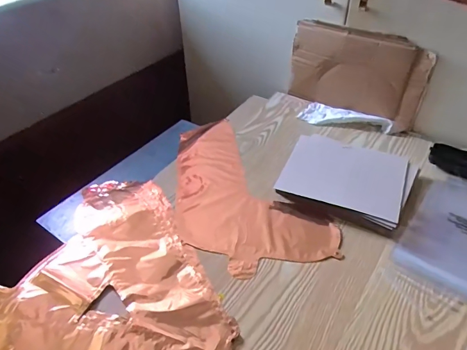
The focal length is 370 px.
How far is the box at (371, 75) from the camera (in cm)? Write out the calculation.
Opposite edges: (292, 45), (425, 92)
Actual span ≈ 28.9 cm
Apparent span = √((425 - 292)² + (92 - 45)²) = 141 px
Distance from the camera = focal length × actual span / apparent span = 370 × 28.9 / 141 = 75.8 cm
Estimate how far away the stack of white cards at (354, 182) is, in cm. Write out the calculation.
Opposite edges: (288, 156), (408, 197)
Actual span ≈ 21.9 cm
Apparent span = √((408 - 288)² + (197 - 156)²) = 127 px
Distance from the camera = focal length × actual span / apparent span = 370 × 21.9 / 127 = 63.8 cm
